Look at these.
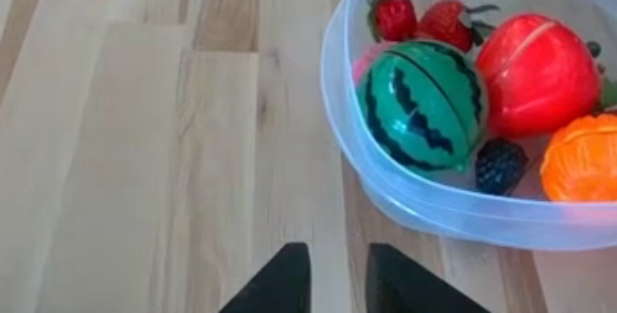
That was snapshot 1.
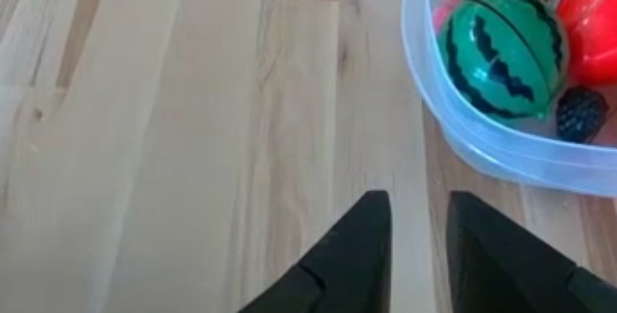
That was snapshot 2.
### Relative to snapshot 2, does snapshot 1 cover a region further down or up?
up

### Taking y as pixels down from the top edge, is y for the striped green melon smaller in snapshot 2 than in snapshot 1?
yes

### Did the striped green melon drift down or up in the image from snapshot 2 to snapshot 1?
down

